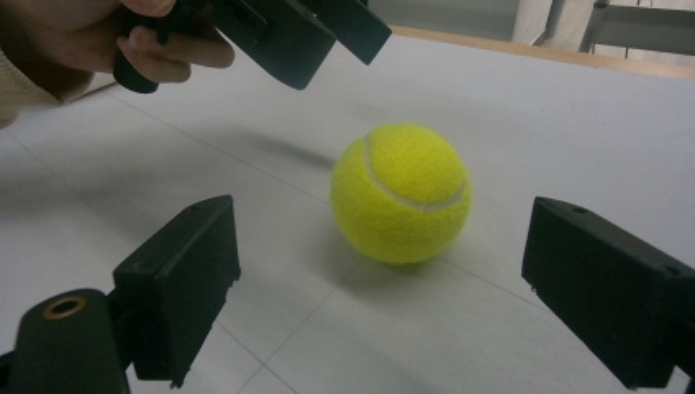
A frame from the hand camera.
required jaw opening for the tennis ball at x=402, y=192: 0.06 meters.
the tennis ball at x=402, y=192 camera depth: 0.14 meters.
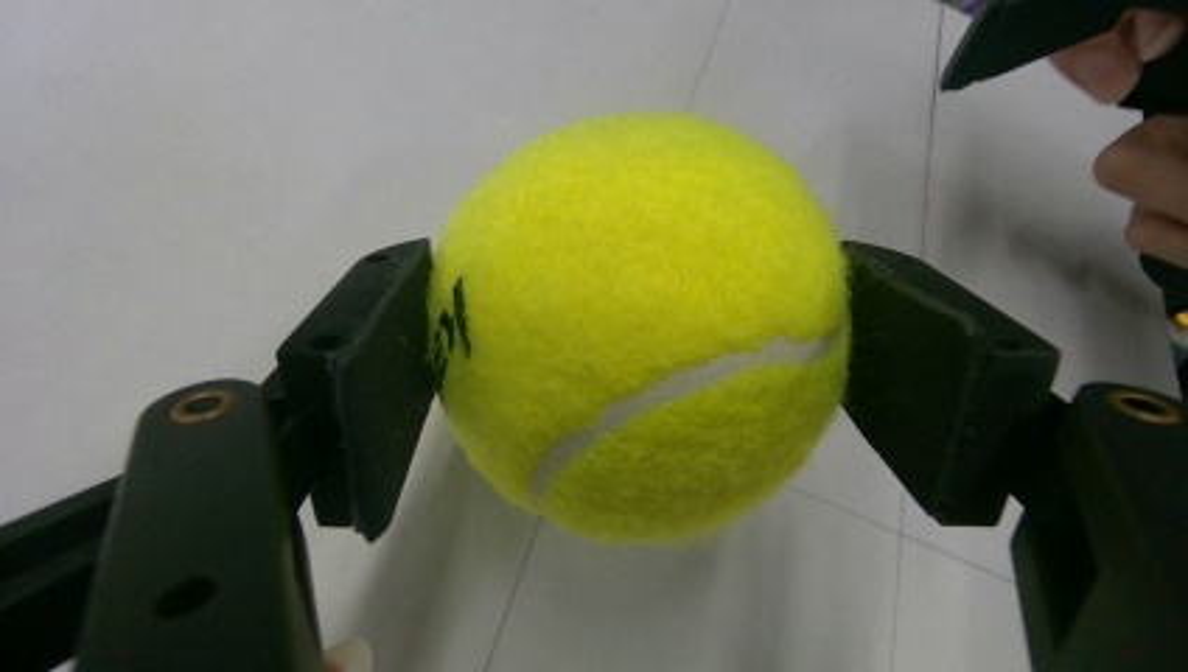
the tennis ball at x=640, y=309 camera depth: 0.07 meters.
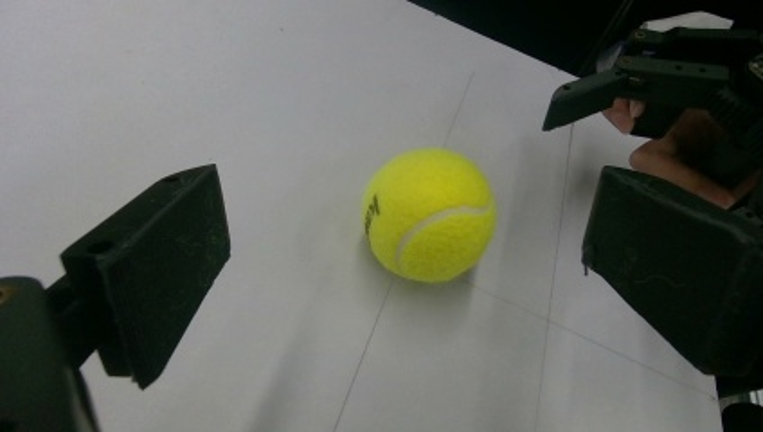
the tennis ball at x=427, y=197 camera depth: 0.17 meters.
